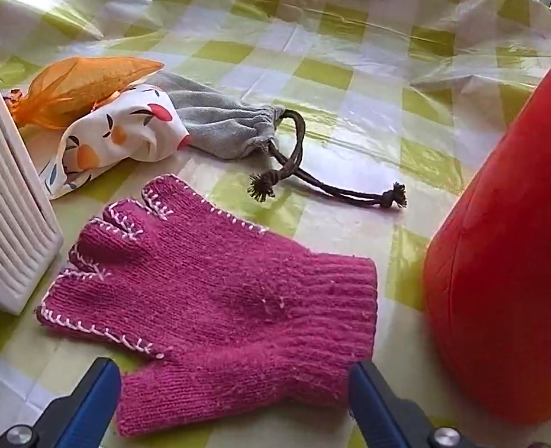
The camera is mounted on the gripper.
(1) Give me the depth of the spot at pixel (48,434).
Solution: Roughly 63mm.
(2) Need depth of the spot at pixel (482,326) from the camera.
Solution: Roughly 133mm.
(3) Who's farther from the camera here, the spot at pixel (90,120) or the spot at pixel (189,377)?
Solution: The spot at pixel (90,120).
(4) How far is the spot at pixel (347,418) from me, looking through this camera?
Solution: Roughly 141mm.
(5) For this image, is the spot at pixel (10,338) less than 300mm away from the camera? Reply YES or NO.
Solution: YES.
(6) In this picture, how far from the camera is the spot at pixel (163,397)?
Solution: Roughly 125mm.
